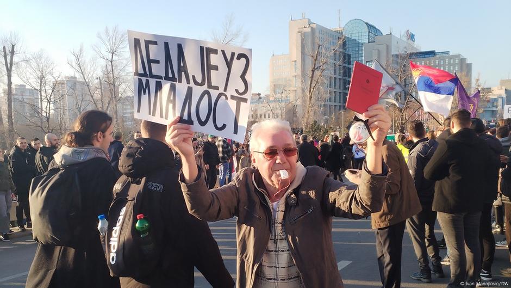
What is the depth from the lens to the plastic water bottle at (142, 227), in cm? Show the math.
Edge pixels: (137, 215), (147, 235)
True size parallel to the image plane ≈ 13.7 cm
Apparent size = sqrt((147 - 137)^2 + (235 - 215)^2) = 22 px
Focal length ≈ 400 px
Depth = focal length * true size / apparent size = 400 * 13.7 / 22 = 249.1 cm
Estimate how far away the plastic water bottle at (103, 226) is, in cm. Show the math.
Edge pixels: (103, 214), (102, 236)
True size parallel to the image plane ≈ 14.3 cm
Apparent size = sqrt((103 - 102)^2 + (236 - 214)^2) = 22 px
Depth = focal length * true size / apparent size = 400 * 14.3 / 22 = 260.0 cm
